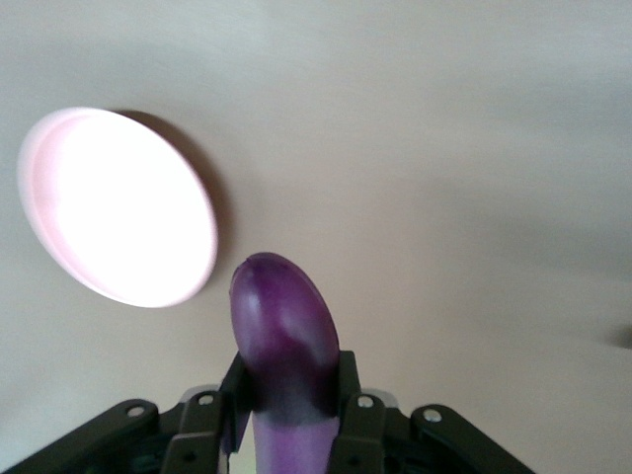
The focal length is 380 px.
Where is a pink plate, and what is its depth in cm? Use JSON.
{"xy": [115, 208], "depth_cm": 37.5}
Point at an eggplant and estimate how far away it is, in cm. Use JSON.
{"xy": [284, 345], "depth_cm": 12.3}
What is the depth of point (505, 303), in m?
0.34
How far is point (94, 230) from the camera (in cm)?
39.0
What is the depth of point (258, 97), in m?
0.31
